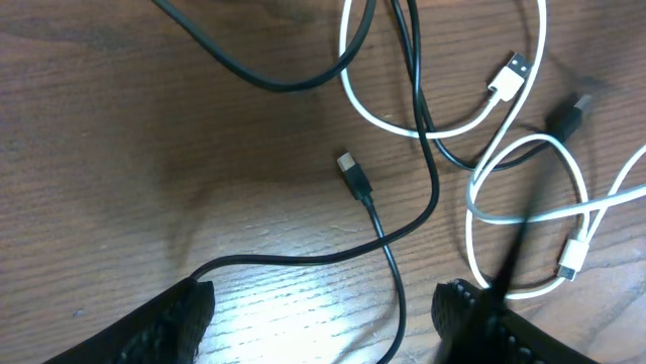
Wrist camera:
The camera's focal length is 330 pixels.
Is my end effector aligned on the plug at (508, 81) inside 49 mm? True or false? False.
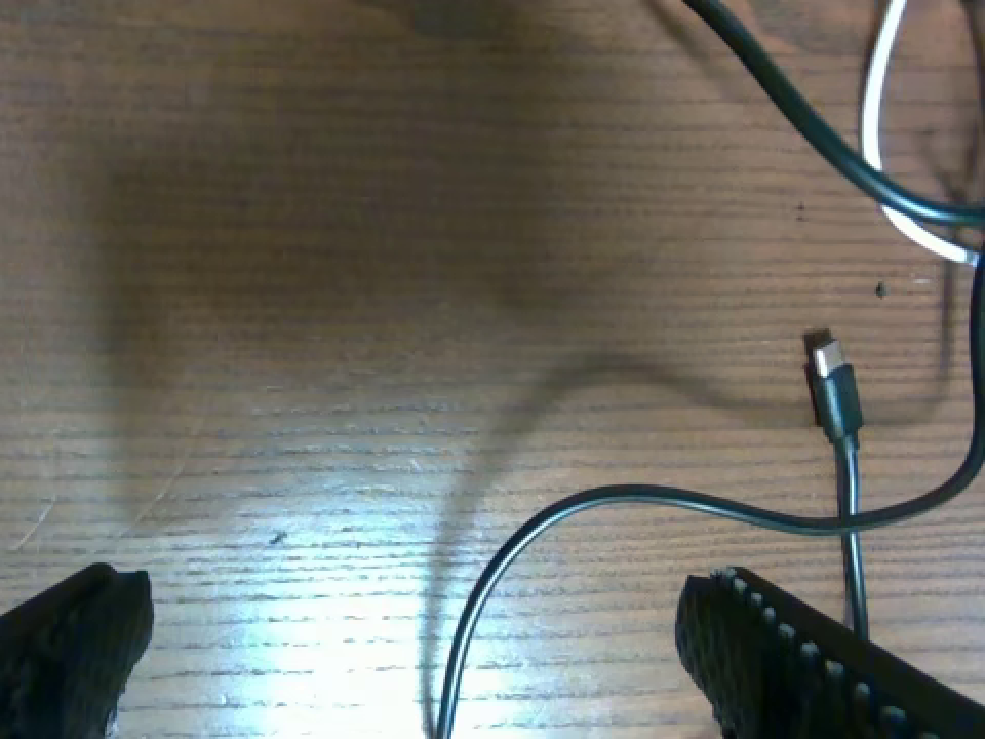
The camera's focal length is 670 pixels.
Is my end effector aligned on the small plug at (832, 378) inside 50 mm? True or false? False.
